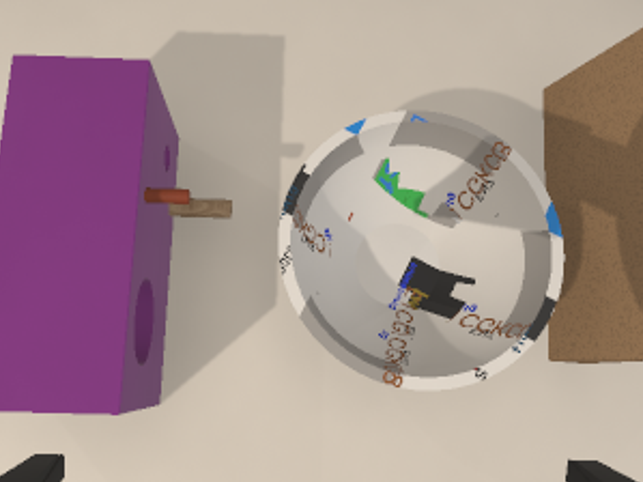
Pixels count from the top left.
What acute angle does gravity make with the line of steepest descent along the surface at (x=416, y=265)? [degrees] 90
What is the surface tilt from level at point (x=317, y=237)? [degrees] 52
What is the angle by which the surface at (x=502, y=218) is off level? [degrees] 56
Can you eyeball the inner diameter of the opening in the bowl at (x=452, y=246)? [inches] 4
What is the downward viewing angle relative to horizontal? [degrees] 76
